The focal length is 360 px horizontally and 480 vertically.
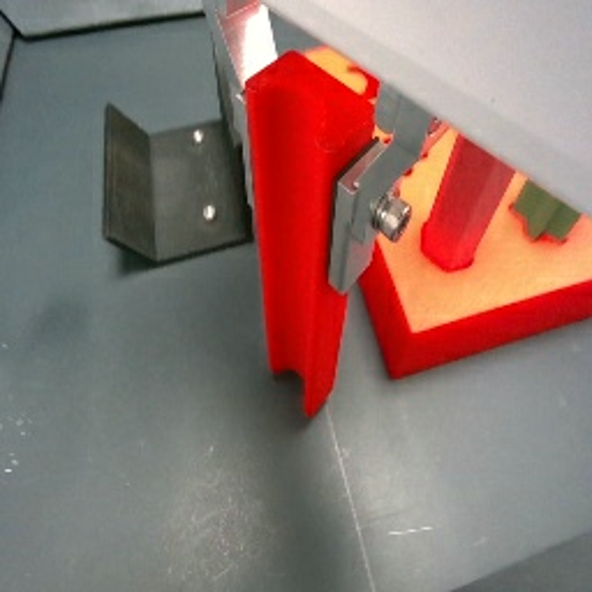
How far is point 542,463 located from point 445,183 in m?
0.15

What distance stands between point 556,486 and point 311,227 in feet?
0.66

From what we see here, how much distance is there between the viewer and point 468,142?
0.585 feet

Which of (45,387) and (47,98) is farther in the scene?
(47,98)

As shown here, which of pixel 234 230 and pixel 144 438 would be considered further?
pixel 234 230

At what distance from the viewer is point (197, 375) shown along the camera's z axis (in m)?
0.24

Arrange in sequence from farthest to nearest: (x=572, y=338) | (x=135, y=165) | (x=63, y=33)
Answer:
(x=63, y=33), (x=135, y=165), (x=572, y=338)

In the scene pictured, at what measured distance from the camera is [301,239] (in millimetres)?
161

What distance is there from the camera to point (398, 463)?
0.22 metres

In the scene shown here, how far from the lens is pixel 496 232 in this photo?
0.778 feet

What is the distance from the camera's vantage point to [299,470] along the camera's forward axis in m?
0.22

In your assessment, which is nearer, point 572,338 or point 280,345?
point 280,345

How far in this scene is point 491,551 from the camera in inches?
7.95

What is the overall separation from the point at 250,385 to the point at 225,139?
183 millimetres

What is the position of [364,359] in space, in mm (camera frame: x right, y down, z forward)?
(52, 33, 252)

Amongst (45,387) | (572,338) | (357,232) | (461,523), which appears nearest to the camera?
(357,232)

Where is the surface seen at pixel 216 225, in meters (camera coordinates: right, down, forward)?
(-0.060, -0.043, 0.294)

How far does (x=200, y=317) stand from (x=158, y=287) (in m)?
0.04

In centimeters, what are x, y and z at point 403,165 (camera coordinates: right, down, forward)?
(3.5, -3.0, 11.1)

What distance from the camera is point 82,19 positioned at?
42.4 cm

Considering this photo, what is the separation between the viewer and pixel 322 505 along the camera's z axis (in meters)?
0.21

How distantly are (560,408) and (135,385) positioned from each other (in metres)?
0.28

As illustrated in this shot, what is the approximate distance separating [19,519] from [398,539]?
0.22 m
